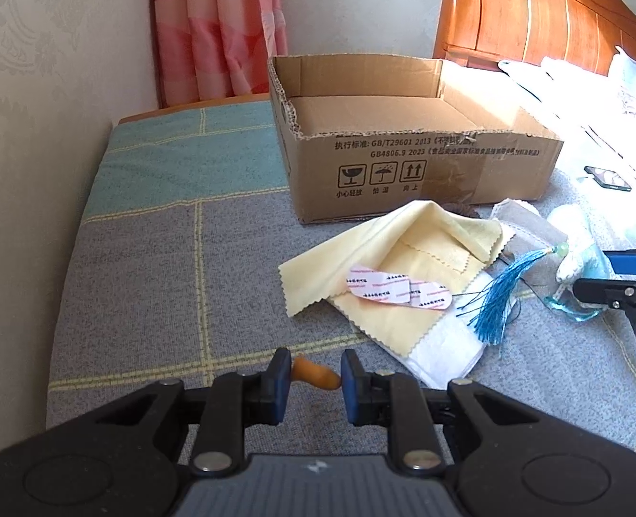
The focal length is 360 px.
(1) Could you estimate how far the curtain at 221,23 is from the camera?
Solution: about 0.656 m
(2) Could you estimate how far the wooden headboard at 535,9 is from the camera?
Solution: about 0.929 m
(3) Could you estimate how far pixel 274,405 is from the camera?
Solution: about 0.092 m
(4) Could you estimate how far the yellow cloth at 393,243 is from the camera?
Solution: about 0.215 m
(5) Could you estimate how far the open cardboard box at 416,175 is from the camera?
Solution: about 0.259 m
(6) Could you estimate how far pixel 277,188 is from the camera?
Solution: about 0.306 m
